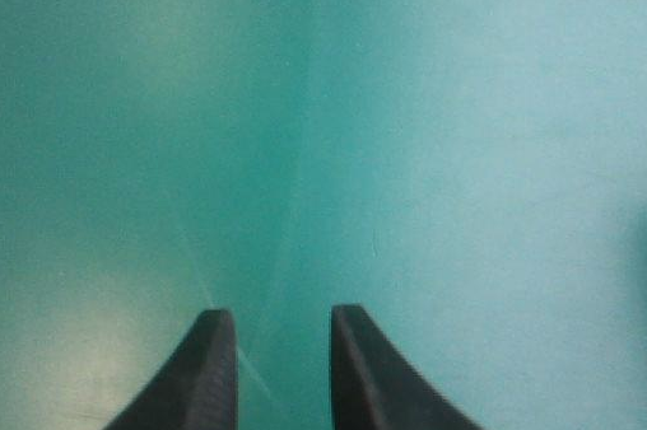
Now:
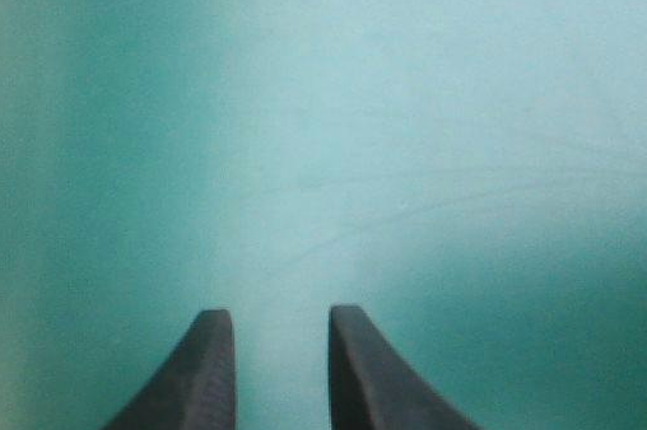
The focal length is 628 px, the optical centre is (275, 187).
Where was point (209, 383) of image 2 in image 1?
on the gripper
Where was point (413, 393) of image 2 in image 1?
on the gripper
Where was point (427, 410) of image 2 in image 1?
on the gripper
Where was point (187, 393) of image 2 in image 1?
on the gripper
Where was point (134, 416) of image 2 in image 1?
on the gripper
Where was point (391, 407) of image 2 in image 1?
on the gripper
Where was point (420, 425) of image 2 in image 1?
on the gripper
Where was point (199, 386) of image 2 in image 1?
on the gripper
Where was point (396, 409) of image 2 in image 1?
on the gripper
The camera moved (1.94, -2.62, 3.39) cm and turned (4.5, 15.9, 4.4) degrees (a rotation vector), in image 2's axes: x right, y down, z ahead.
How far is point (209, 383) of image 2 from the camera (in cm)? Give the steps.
Match in image 1: it moves with the camera, so can't triangulate
Depth: about 9.1 cm
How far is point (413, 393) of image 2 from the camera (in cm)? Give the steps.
Match in image 1: it moves with the camera, so can't triangulate
Depth: about 8.4 cm
